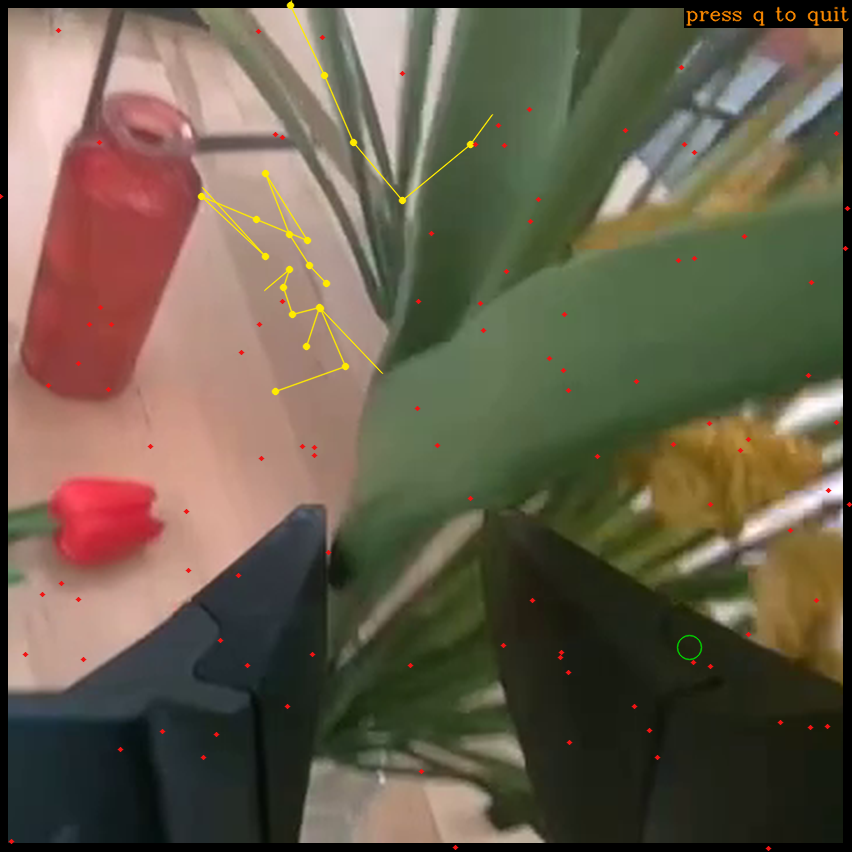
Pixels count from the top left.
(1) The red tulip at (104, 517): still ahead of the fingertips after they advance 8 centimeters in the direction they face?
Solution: Yes.
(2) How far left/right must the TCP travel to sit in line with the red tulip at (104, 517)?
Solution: 9.2 centimeters left.
